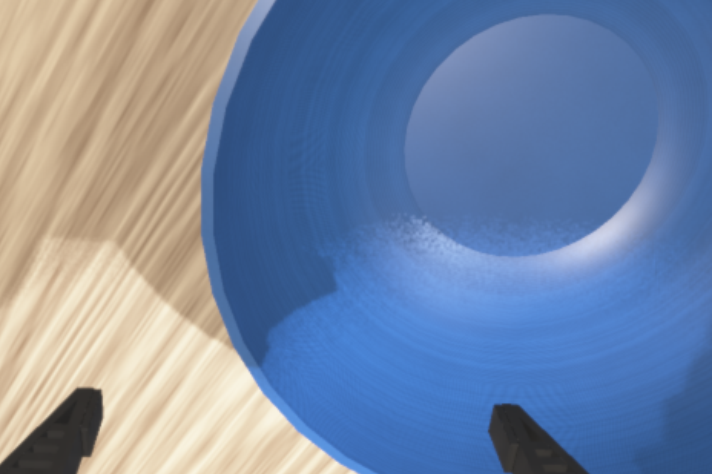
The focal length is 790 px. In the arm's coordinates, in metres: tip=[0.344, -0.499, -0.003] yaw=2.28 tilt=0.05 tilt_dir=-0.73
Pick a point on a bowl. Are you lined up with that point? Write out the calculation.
Bowl: pixel (496, 212)
Spot straight below the gripper: (301, 304)
Offset right in the image ≈ 0.060 m
Offset up in the image ≈ 0.019 m
Image right, in the arm's axes = (cos(yaw), sin(yaw)) = (cos(2.28), sin(2.28)) = (-0.651, 0.759)
Image up, in the arm's axes = (-sin(yaw), cos(yaw)) = (-0.759, -0.651)
Move = offset right × image right + offset up × image up = 0.060 × (-0.651, 0.759) + 0.019 × (-0.759, -0.651) = (-0.053, 0.033) m
New position = tip + move = (0.344, -0.499) + (-0.053, 0.033) = (0.291, -0.466) m
Length of the move = √((-0.053)² + 0.033²) = 0.062 m
Lined up (within 0.02 m)? 0.062 ≥ 0.02, so no
